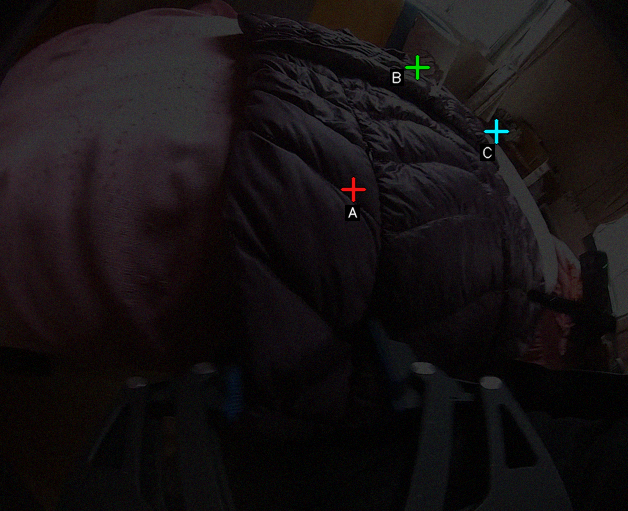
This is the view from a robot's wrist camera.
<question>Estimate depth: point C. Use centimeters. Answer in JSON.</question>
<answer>{"value_cm": 123}</answer>
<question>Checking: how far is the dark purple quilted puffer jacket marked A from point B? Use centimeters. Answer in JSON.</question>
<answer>{"value_cm": 111}</answer>
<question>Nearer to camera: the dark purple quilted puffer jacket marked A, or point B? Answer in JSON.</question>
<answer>{"value": "dark purple quilted puffer jacket marked A"}</answer>
